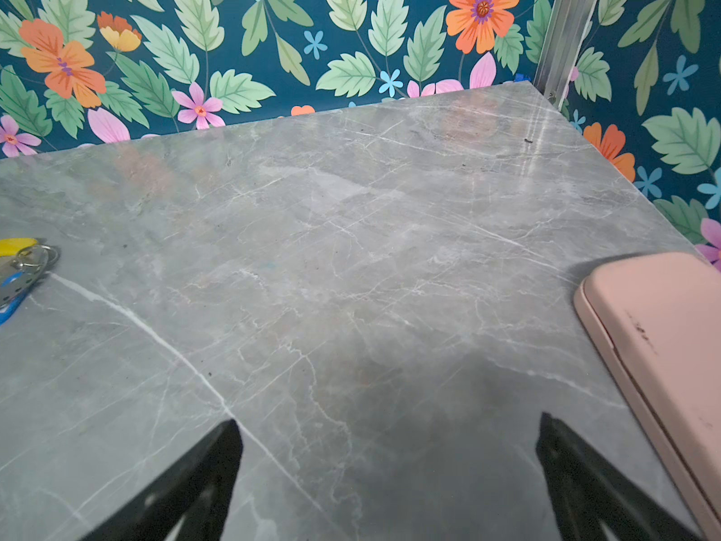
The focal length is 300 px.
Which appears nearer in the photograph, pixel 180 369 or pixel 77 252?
pixel 180 369

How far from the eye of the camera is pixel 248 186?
1.022ft

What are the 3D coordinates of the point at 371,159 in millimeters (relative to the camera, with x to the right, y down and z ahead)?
(14, -108, 310)

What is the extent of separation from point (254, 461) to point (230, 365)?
0.186 feet

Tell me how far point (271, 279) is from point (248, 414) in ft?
0.292

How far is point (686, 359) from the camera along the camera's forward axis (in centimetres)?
12.9

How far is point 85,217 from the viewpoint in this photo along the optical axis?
12.45 inches

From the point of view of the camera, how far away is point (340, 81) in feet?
1.300

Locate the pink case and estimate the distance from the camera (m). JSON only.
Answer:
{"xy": [685, 350], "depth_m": 0.131}

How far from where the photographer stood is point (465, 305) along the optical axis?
0.644 ft

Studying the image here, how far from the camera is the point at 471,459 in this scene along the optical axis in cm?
14.8

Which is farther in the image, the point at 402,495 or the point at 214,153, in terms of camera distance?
the point at 214,153

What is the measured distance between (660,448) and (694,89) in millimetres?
286

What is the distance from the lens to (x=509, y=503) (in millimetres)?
135

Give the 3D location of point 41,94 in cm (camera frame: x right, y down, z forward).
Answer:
(-38.1, -19.9, 40.1)

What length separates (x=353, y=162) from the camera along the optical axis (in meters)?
0.312

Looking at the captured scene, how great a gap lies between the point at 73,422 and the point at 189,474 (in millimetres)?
167

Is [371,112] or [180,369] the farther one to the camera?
[371,112]
